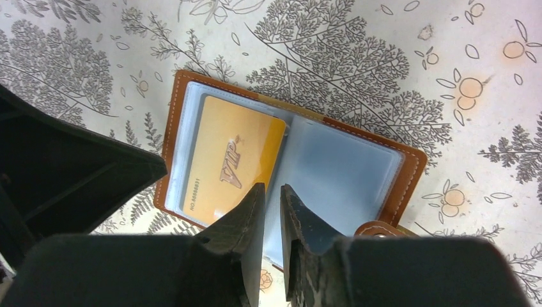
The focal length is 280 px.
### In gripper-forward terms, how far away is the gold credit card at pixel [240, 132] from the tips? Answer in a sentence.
The forward offset of the gold credit card at pixel [240, 132] from the gripper's fingertips along the gripper's pointing direction is 3.8 cm.

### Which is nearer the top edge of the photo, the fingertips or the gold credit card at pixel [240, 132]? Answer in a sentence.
The gold credit card at pixel [240, 132] is closer to the top edge than the fingertips.

